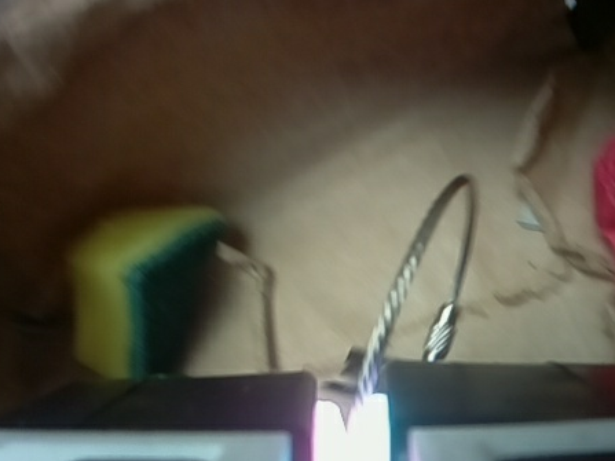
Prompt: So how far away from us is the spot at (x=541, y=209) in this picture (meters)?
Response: 0.140m

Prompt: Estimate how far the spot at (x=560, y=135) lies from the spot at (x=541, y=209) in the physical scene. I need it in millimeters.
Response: 27mm

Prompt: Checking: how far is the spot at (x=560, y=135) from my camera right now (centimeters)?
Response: 14.4cm

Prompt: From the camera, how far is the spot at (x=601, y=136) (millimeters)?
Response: 141mm

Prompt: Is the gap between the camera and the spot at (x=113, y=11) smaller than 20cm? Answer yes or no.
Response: Yes

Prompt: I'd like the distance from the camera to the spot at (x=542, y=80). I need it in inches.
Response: 6.1in

